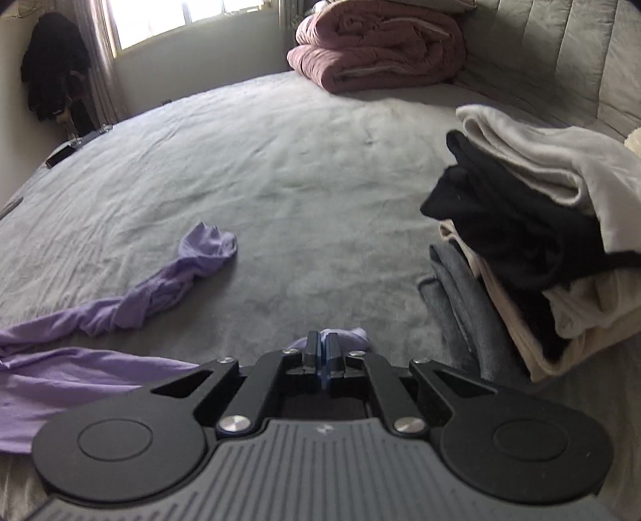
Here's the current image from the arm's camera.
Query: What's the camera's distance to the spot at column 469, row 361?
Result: Looking through the camera, the spot at column 469, row 361 is about 18.1 centimetres away.
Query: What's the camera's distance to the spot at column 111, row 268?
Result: Looking through the camera, the spot at column 111, row 268 is about 30.4 centimetres away.
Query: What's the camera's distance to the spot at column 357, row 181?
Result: Looking through the camera, the spot at column 357, row 181 is about 37.4 centimetres away.
